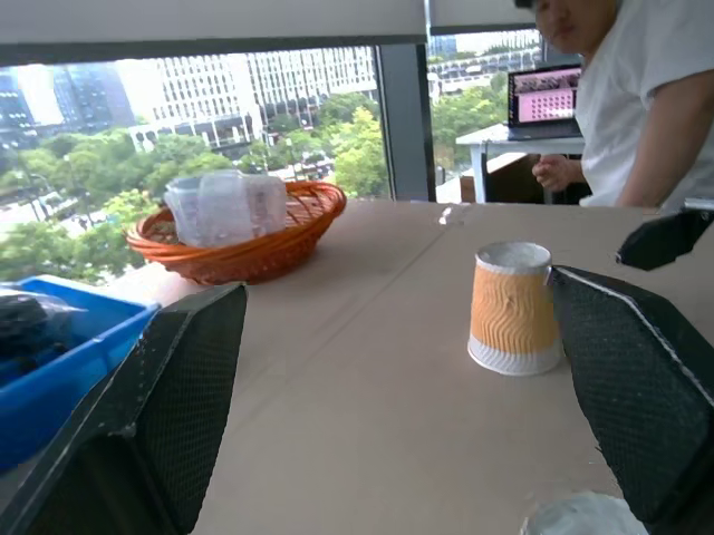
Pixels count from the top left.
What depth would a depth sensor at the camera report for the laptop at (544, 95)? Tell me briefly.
The distance between the lens and the laptop at (544, 95) is 1.492 meters.
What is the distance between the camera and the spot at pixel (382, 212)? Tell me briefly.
Relative to the camera, the spot at pixel (382, 212) sits at a depth of 0.715 meters.
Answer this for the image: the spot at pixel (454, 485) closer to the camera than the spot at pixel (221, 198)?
Yep.
